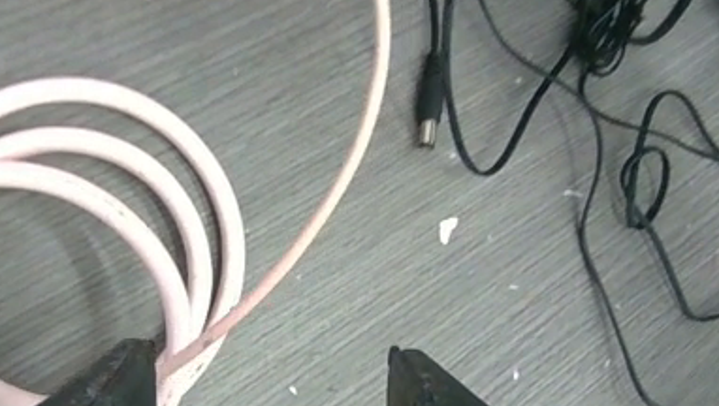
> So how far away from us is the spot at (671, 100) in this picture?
approximately 368 mm
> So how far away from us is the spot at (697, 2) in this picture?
approximately 384 mm
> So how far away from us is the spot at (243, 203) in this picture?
approximately 256 mm
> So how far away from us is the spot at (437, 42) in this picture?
approximately 297 mm
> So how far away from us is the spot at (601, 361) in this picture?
approximately 335 mm
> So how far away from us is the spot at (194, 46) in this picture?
approximately 252 mm
